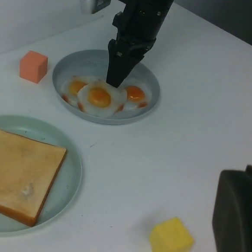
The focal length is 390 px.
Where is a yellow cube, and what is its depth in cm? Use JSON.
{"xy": [171, 236], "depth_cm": 44.8}
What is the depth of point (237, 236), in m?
0.095
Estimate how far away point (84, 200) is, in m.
0.507
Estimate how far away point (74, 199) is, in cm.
50.5
